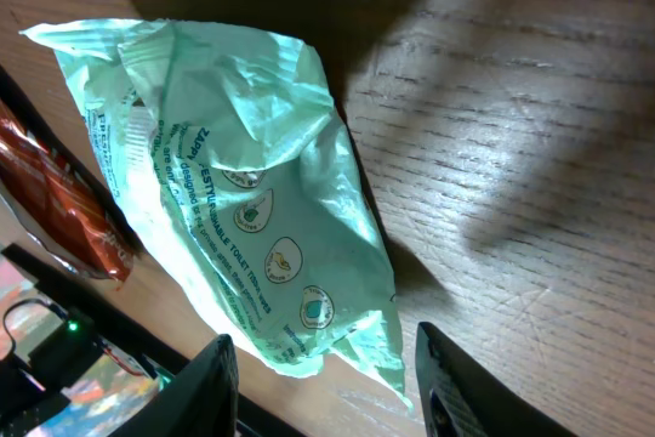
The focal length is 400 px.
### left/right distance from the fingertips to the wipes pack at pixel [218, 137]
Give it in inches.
left 0.7

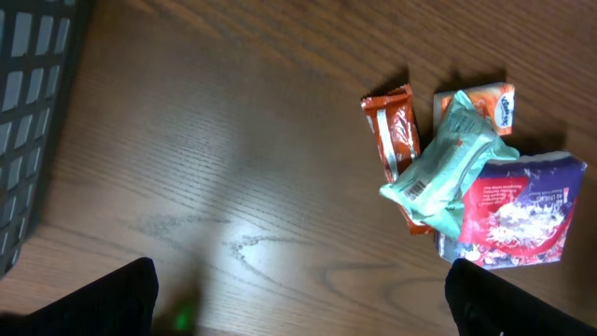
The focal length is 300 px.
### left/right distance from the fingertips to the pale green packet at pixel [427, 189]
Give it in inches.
right 4.7

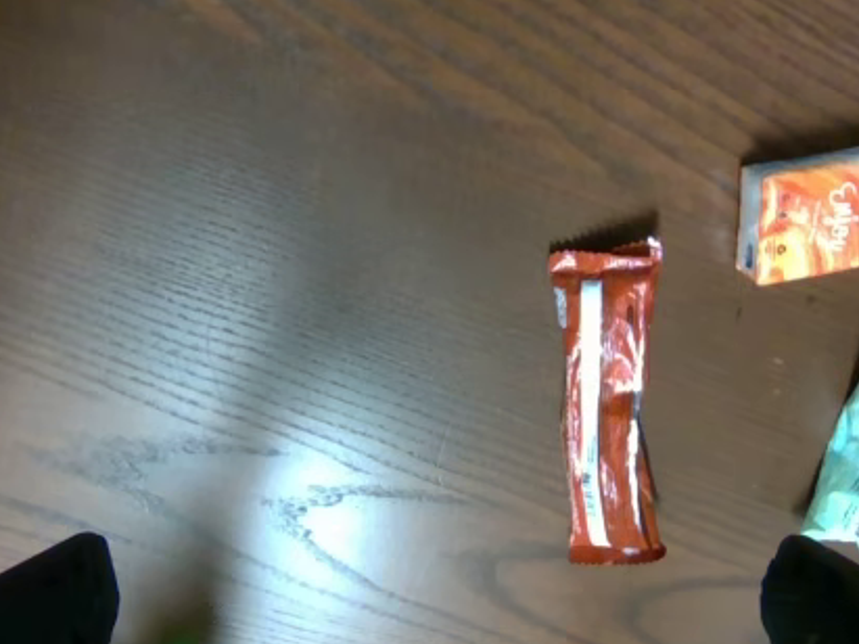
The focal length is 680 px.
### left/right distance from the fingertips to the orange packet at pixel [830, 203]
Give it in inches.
right 6.8

